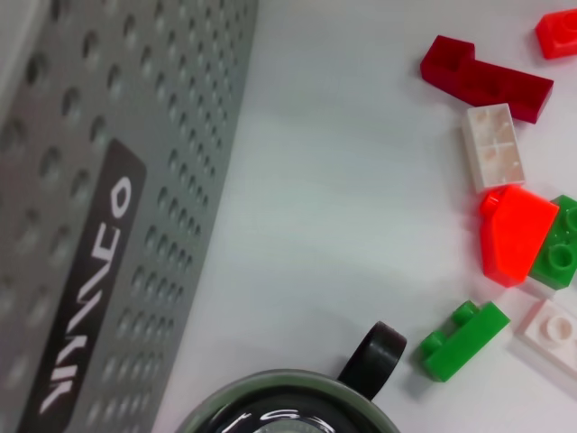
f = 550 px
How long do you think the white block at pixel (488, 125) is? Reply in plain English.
I'd say 0.031 meters.
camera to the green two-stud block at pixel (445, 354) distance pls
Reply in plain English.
Close to 0.188 meters.
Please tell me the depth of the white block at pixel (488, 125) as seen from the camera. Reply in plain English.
About 0.209 meters.
